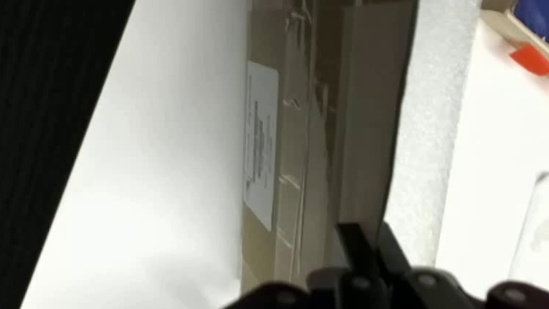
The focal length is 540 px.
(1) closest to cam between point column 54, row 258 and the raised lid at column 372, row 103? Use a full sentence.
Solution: Measured from the camera, the closer of point column 54, row 258 and the raised lid at column 372, row 103 is the raised lid at column 372, row 103.
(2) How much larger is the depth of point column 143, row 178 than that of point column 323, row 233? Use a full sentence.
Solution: From the camera, point column 143, row 178 is more distant than point column 323, row 233 by 178 mm.
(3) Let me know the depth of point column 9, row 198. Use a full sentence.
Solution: The camera sees point column 9, row 198 at a depth of 1250 mm.
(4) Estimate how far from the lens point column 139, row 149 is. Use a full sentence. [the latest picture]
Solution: Point column 139, row 149 appears at a camera distance of 357 mm.
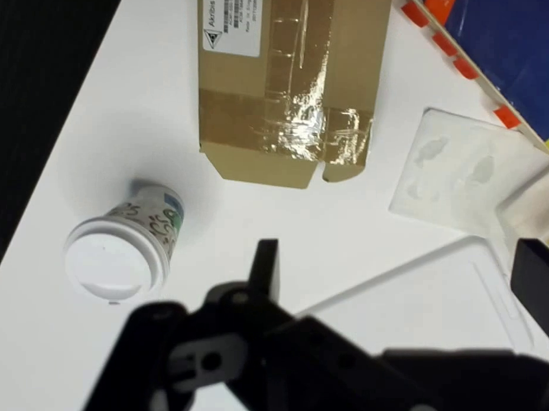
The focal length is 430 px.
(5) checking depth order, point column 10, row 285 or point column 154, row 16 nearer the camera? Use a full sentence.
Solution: Depth-wise, of point column 10, row 285 and point column 154, row 16, the nearer is point column 154, row 16.
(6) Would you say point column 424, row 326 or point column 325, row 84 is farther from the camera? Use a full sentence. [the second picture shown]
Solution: Of the two, point column 424, row 326 and point column 325, row 84, the farther is point column 424, row 326.
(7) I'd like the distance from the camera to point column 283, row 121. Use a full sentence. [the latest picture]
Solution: The camera sees point column 283, row 121 at a depth of 397 mm.
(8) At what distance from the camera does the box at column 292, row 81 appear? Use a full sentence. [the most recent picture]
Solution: The box at column 292, row 81 has a depth from the camera of 382 mm.
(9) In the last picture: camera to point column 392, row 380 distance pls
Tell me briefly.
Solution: The camera depth at point column 392, row 380 is 75 mm.
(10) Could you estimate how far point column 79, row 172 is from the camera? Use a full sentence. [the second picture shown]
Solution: Point column 79, row 172 has a depth from the camera of 510 mm.
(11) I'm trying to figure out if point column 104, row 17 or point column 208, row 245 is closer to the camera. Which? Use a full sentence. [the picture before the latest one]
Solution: Between point column 104, row 17 and point column 208, row 245, the one that comes first in depth is point column 208, row 245.
